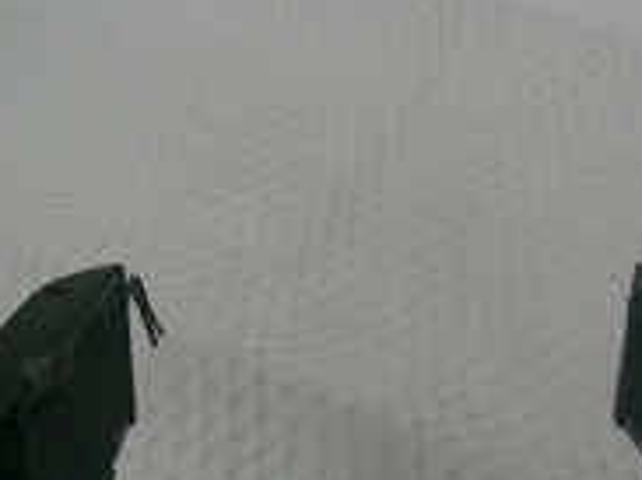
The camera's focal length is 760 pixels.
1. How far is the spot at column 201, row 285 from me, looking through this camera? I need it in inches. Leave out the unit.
7.5
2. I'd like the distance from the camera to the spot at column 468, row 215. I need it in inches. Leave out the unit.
8.1
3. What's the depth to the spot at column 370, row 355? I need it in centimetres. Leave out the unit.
17.5
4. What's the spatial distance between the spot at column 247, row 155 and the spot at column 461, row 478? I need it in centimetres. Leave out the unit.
11.0
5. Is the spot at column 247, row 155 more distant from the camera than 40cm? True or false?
false
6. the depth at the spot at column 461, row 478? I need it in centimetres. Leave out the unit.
15.7
